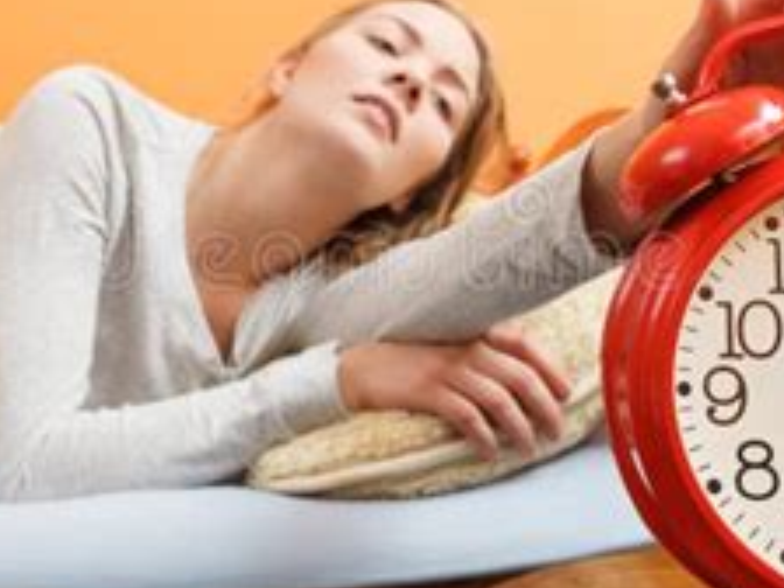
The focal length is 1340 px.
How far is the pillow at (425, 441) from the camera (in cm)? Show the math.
Endpoints: (245, 481), (616, 285)
Real span ≈ 25.1 cm
Span in pixels = √((616 − 245)² + (481 − 285)²) = 420 px
Depth = focal length × real span ÷ span in pixels = 1340 × 25.1 ÷ 420 = 80.1 cm
